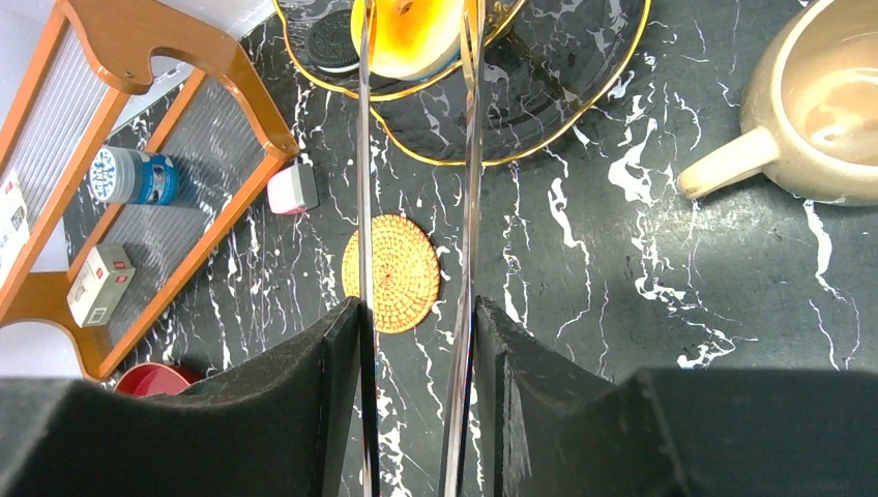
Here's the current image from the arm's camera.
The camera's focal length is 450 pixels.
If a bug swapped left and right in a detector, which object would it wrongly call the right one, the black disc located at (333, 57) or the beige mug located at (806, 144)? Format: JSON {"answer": "the black disc"}
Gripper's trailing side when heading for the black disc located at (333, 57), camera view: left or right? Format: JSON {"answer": "right"}
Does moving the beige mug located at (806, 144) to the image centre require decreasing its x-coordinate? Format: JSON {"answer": "yes"}
